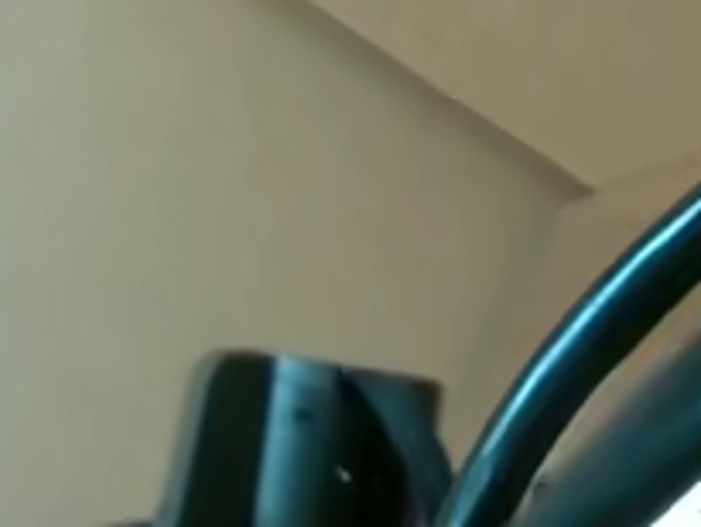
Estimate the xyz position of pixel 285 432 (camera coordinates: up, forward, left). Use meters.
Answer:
(-0.043, 0.287, 0.016)

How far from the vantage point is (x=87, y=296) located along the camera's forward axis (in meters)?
0.908

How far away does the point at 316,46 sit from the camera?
0.957m

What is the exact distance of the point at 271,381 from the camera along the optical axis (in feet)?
0.958

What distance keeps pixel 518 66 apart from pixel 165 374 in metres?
0.376

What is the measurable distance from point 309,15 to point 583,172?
269 mm

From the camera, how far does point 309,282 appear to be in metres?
0.938

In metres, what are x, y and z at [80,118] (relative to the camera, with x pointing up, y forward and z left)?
(0.118, 0.921, 0.216)

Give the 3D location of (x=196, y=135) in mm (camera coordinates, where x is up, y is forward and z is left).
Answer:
(106, 935, 125)

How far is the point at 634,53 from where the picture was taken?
0.718 m

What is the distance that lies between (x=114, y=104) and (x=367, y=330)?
0.279m

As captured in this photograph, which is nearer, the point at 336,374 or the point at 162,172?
the point at 336,374

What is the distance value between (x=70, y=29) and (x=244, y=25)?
5.55 inches

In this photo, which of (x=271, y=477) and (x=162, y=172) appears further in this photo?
(x=162, y=172)

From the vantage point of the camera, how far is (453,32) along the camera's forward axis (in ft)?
2.683

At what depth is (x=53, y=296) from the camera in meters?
0.904

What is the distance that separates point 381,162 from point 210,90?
15.5 cm

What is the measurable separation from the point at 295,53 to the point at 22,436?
38.3 cm

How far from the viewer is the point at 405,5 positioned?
0.820 metres

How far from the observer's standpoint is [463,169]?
971 mm
